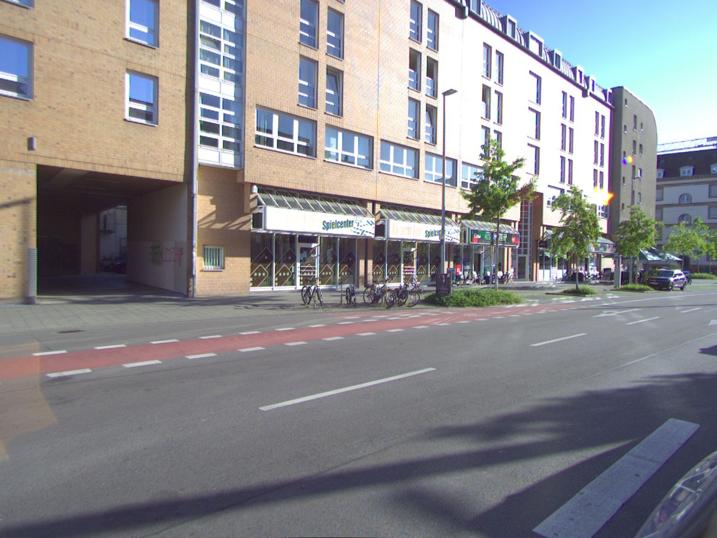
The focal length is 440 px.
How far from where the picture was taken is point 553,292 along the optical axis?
87.9 ft

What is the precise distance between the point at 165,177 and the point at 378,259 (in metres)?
12.9

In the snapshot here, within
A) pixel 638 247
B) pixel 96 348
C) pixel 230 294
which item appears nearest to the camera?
pixel 96 348

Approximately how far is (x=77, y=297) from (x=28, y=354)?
28.0 feet

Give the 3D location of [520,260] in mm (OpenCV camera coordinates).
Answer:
(14061, -726, 39657)

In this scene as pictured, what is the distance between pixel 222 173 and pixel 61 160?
6087mm

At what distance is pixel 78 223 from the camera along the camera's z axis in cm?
2816

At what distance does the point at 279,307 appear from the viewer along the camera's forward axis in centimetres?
1515

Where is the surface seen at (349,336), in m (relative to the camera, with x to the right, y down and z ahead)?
(-0.20, 1.39, 9.52)

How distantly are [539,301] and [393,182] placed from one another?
31.4ft

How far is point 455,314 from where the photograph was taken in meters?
14.5

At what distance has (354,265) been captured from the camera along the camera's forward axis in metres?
24.4

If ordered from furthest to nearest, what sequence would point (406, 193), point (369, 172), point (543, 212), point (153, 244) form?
1. point (543, 212)
2. point (406, 193)
3. point (369, 172)
4. point (153, 244)

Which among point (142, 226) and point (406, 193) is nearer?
point (142, 226)

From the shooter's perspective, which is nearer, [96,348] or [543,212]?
[96,348]

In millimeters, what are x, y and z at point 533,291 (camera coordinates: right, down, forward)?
(9943, 1236, 25993)

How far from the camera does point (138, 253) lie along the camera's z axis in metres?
21.5

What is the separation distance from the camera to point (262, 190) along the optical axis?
21.8 meters

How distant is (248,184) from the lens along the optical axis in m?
19.0

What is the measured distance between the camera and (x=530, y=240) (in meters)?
38.0

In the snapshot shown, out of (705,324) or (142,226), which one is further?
(142,226)

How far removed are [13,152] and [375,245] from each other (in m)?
17.2

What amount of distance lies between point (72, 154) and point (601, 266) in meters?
49.7
